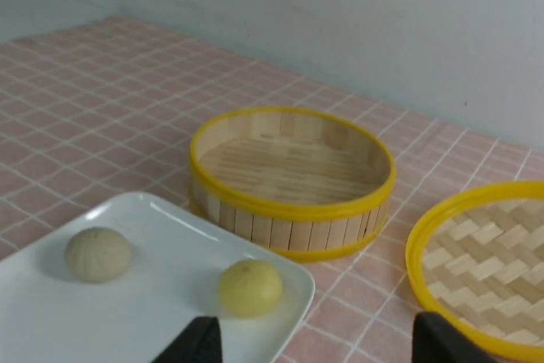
What gripper opening do I need for the yellow bun near column 249, row 285, in cm? 5.3 centimeters
